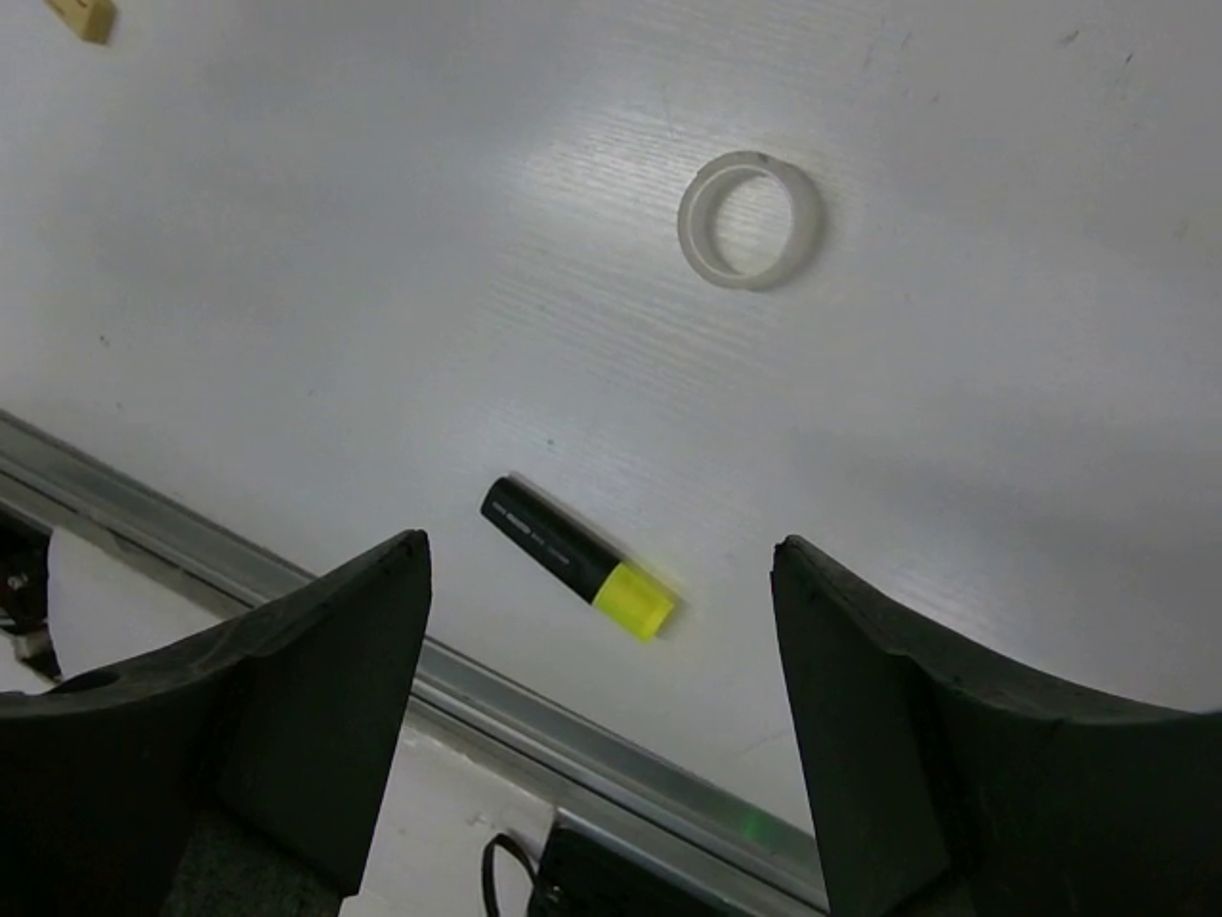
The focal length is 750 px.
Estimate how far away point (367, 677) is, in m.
0.115
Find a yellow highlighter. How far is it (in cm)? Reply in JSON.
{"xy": [579, 558], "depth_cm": 35.2}
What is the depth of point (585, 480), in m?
0.357
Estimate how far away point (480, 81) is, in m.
0.328
